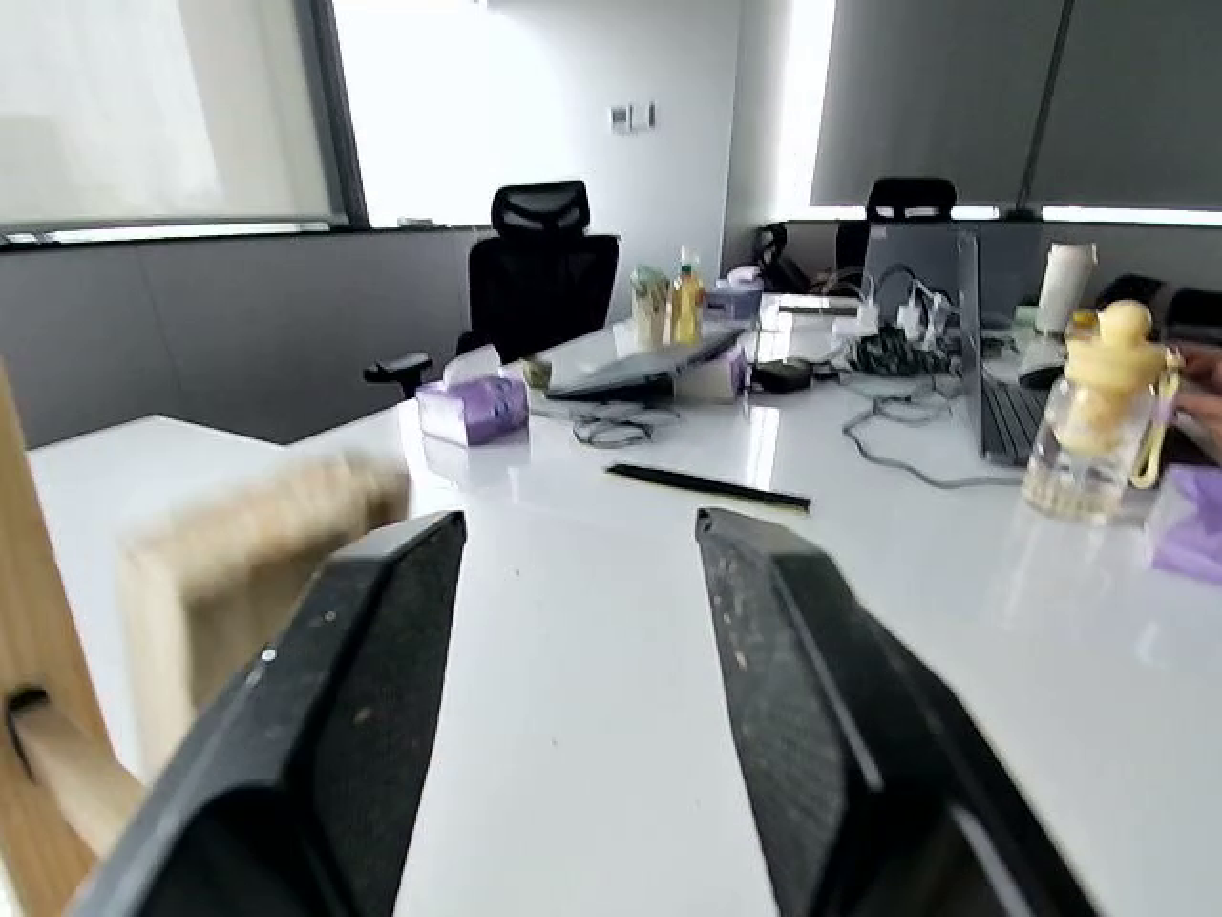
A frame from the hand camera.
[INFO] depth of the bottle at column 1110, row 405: 0.496 m
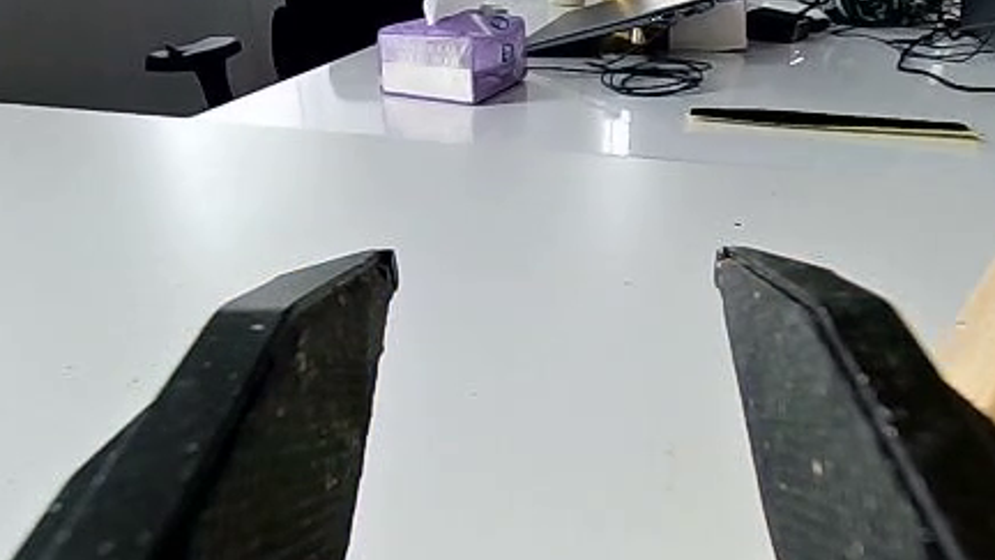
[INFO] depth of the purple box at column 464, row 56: 0.595 m
